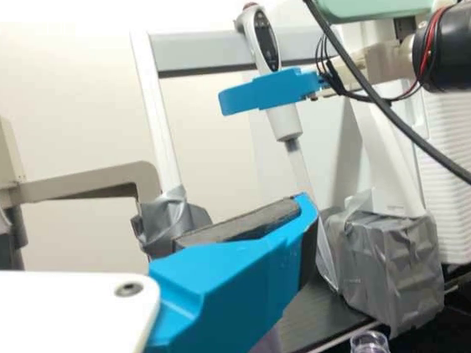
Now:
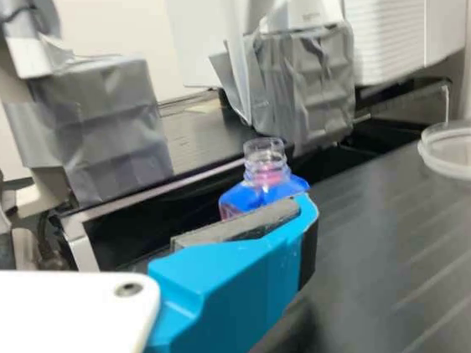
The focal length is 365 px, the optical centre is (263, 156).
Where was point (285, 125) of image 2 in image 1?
[379, 304]
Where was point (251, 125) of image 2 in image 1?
[340, 293]
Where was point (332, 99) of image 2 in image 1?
[422, 280]
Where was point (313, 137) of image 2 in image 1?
[407, 319]
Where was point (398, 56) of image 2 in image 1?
out of view
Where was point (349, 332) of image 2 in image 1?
out of view
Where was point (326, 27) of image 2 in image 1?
[411, 219]
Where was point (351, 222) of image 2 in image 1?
out of view
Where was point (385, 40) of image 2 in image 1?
[465, 225]
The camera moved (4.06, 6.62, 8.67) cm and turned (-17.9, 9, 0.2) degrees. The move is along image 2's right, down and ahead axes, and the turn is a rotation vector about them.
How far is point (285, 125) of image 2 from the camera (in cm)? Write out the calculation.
In image 1: (379, 304)
Lens distortion: small
Without the rotation = (379, 304) rotated by (17.9, -9, -0.2) degrees = (313, 179)
Parallax in y = 179 − 125 = 54 px
Pixels from centre = 179 − 156 = 23 px
Depth = (focal length × move down − pixels from centre × move ahead) / parallax = (365 × 6.62 − 23 × 8.67) / 54 = (2416.3 − 199.41) / 54 = 2216.89 / 54 = 41.1 cm
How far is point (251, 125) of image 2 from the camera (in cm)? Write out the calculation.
In image 1: (340, 293)
Lens distortion: small
Without the rotation = (340, 293) rotated by (17.9, -9, -0.2) degrees = (278, 171)
Parallax in y = 171 − 125 = 46 px
Pixels from centre = 171 − 156 = 15 px
Depth = (focal length × move down − pixels from centre × move ahead) / parallax = (365 × 6.62 − 15 × 8.67) / 46 = (2416.3 − 130.05) / 46 = 2286.25 / 46 = 49.7 cm
